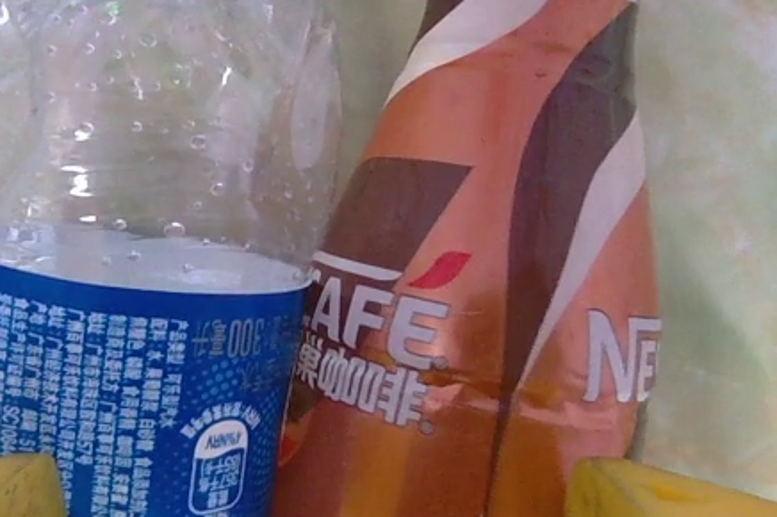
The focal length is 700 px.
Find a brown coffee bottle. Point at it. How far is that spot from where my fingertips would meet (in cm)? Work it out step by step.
Where the fingertips would meet: pixel (311, 448), depth ≈ 9.5 cm
Brown coffee bottle: pixel (499, 286), depth ≈ 9.1 cm
Ahead = object depth - fingertip depth = 9.1 - 9.5 = -0.4 cm
Right of the fingertips ≈ 2.5 cm
Down from the fingertips ≈ -2.2 cm
Straight-line distance = sqrt(ahead^2 + right^2 + down^2) = sqrt((-0.4)^2 + 2.5^2 + (-2.2)^2) = 3.4 cm
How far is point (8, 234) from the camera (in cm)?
9.3
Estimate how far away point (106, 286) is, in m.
0.089
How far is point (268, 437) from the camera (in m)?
0.100
